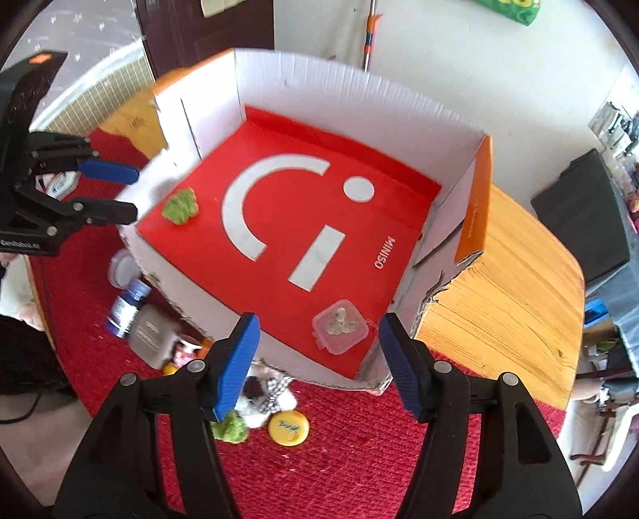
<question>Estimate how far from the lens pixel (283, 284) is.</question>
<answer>The camera is 194 mm from pixel (283, 284).</answer>
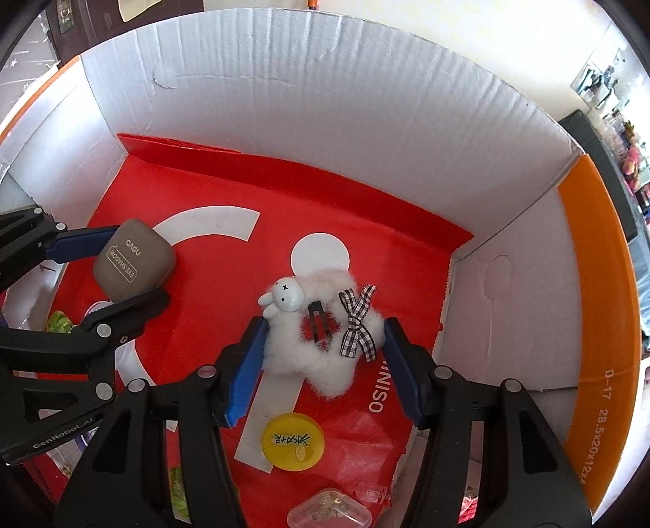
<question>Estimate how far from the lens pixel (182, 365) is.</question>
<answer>The camera is 116 mm from pixel (182, 365).</answer>
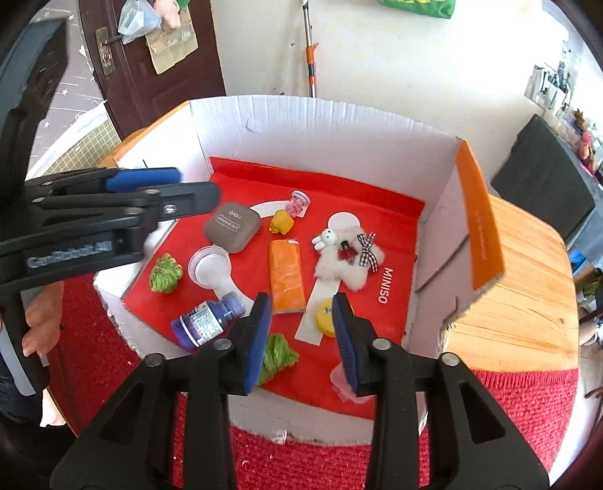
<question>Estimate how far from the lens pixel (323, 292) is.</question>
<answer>The camera is 211 mm from pixel (323, 292).</answer>
